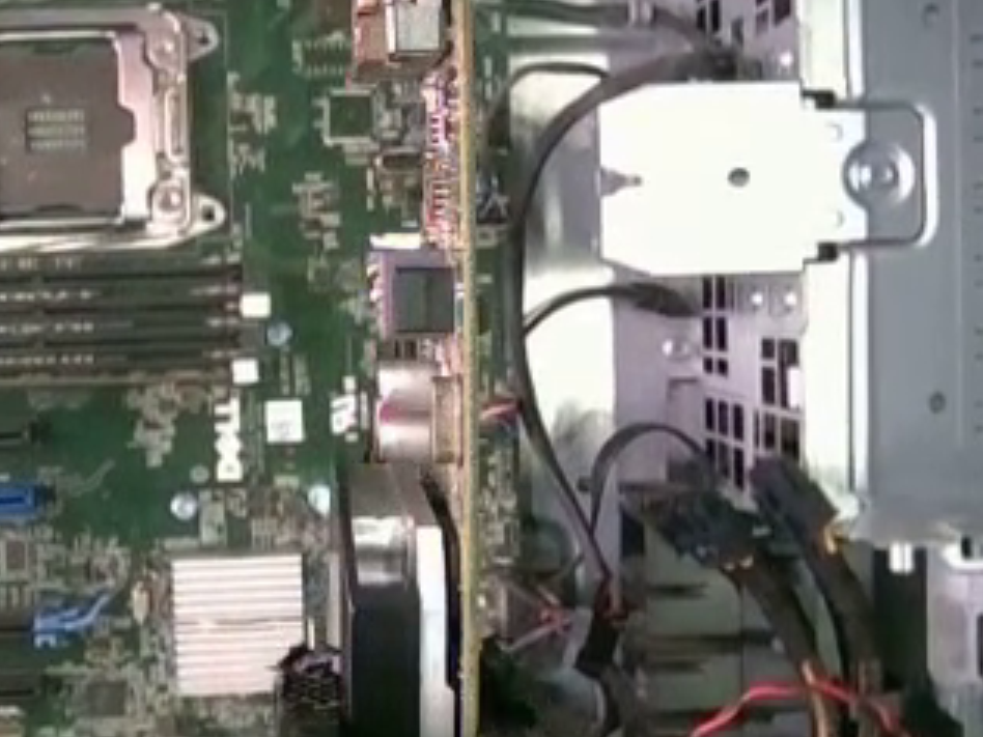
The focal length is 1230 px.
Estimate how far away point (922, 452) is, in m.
0.32
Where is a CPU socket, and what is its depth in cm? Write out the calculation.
Position in the image: (57, 116)
Endpoints: (51, 10), (60, 249)
Size in pixels = sqrt((60 - 51)^2 + (249 - 10)^2) = 239 px
Real size: about 7.4 cm
Distance = focal length * real size / size in pixels = 1230 * 7.4 / 239 = 38.1 cm
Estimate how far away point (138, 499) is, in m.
0.39
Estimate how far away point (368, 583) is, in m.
0.13
